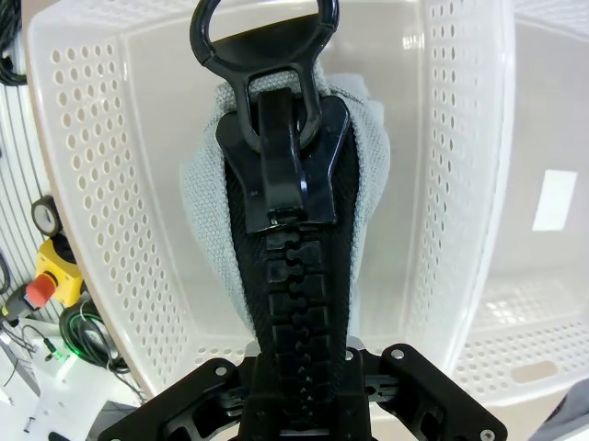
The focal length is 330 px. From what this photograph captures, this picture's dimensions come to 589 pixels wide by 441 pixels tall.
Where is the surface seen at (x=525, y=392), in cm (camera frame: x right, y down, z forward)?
(19.0, 13.7, 20.6)

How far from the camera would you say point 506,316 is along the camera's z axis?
256 millimetres

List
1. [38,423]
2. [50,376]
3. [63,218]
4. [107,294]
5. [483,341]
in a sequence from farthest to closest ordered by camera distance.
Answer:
1. [50,376]
2. [38,423]
3. [483,341]
4. [107,294]
5. [63,218]

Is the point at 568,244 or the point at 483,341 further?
the point at 483,341

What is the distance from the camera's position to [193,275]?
25.8 centimetres

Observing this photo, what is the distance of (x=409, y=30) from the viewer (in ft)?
0.54

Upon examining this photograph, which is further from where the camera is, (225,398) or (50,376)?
(50,376)

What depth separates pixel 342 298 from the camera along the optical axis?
3.18 inches

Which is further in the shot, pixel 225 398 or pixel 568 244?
pixel 568 244

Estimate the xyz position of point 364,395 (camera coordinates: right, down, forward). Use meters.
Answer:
(0.019, 0.045, 0.082)

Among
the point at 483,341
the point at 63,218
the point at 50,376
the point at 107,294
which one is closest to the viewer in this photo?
the point at 63,218

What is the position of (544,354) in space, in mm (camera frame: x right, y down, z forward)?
(228, 116, 229)

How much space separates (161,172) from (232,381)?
0.548ft

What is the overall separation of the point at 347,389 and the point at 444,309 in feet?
0.42

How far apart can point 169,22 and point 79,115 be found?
78 mm

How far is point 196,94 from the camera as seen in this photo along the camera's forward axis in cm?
19.2

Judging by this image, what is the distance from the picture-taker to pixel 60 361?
0.48 meters

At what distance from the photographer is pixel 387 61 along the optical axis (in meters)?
0.17

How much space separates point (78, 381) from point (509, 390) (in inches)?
25.18

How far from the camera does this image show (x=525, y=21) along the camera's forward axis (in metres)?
0.15

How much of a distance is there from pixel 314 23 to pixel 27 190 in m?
0.52

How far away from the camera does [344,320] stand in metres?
0.08

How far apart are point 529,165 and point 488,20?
13.0 centimetres
